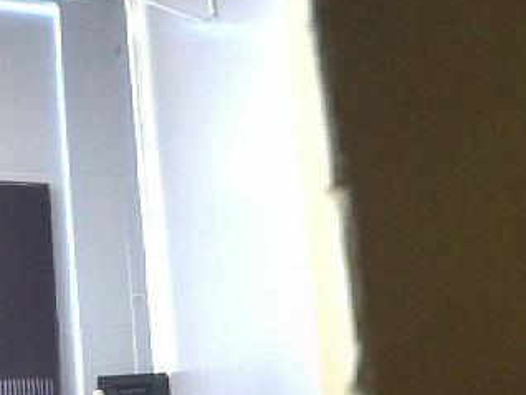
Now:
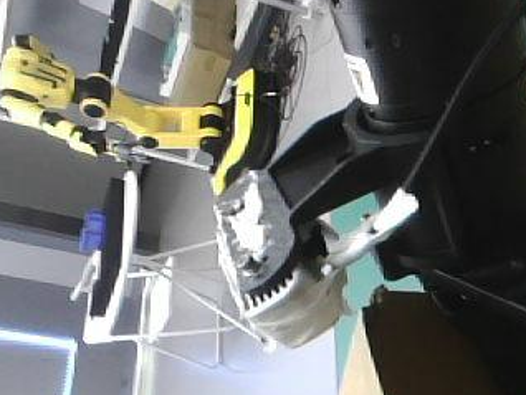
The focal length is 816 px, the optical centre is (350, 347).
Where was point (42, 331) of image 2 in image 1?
out of view
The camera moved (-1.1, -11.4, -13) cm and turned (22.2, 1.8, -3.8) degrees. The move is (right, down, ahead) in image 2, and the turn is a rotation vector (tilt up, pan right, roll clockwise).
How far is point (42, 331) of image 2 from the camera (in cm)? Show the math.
In image 1: out of view, so can't triangulate
Depth by eye ≈ 497.2 cm
